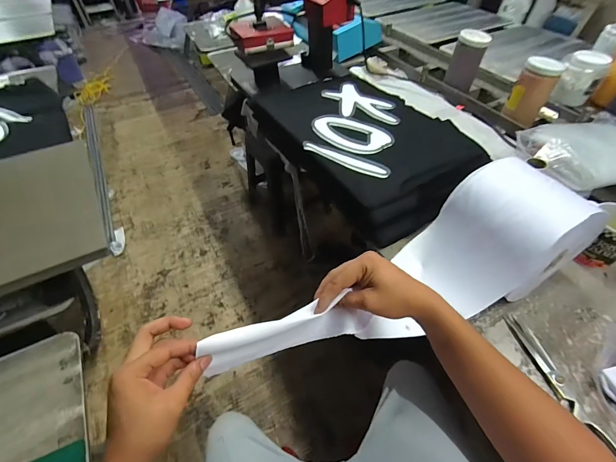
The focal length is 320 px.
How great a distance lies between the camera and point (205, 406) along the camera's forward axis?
46.92 inches

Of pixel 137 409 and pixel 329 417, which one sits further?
pixel 329 417

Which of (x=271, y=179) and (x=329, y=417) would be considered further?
(x=271, y=179)

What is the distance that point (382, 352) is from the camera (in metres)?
1.281

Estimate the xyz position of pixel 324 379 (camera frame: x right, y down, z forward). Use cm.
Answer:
(6.3, 56.0, 121.2)

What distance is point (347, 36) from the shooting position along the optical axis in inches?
46.72

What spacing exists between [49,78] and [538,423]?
173.3cm

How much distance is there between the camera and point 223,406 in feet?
3.913

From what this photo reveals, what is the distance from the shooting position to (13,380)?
538 mm

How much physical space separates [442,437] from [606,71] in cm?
108.4

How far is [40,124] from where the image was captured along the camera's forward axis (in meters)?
1.075

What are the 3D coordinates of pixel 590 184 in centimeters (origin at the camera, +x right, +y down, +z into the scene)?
(62.8, -10.4, 71.6)

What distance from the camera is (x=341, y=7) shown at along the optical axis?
0.911 meters

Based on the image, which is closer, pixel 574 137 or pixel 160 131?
pixel 574 137

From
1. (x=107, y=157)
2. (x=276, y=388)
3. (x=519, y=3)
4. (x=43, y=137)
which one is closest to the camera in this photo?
(x=43, y=137)

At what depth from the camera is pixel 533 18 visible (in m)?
1.577

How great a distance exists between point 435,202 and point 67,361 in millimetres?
744

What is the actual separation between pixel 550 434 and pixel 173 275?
1.554 meters

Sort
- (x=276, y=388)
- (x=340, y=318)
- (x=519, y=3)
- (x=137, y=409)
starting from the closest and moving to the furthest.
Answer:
(x=137, y=409) → (x=340, y=318) → (x=276, y=388) → (x=519, y=3)

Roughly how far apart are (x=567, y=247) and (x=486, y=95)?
0.861 meters

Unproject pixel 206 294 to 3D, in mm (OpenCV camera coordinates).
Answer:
(-473, 297, 1499)

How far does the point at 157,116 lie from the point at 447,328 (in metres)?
2.688

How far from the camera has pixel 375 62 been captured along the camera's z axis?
1.146 metres
